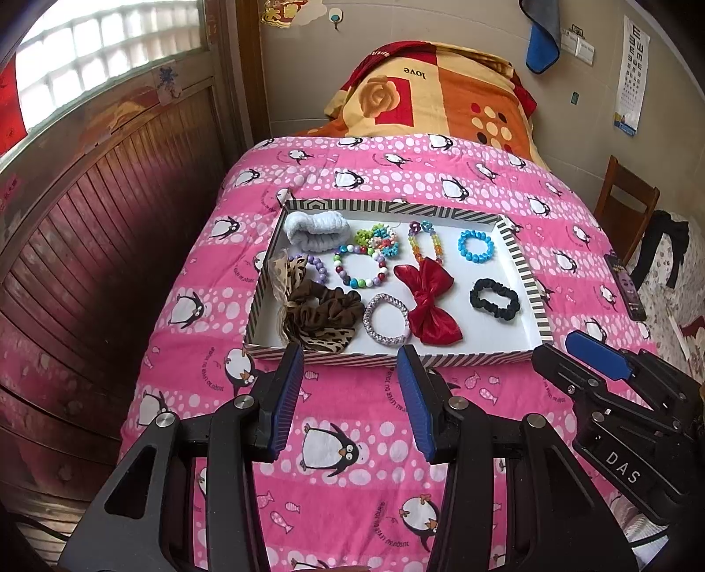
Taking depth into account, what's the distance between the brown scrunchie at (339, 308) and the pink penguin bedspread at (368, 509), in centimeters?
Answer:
The straight-line distance between the brown scrunchie at (339, 308) and the pink penguin bedspread at (368, 509) is 20.1 centimeters.
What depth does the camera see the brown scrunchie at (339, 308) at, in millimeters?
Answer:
The brown scrunchie at (339, 308) has a depth from the camera of 278 millimeters.
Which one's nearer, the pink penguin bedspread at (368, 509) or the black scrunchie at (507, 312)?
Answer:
In the depth comparison of the pink penguin bedspread at (368, 509) and the black scrunchie at (507, 312), the closer one is the pink penguin bedspread.
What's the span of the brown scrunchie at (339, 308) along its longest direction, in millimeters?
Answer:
The estimate for the length of the brown scrunchie at (339, 308) is 76 millimeters.
